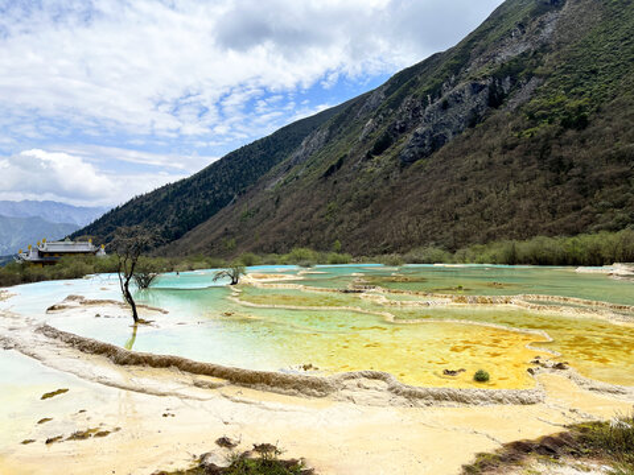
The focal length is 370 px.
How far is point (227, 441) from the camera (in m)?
5.92
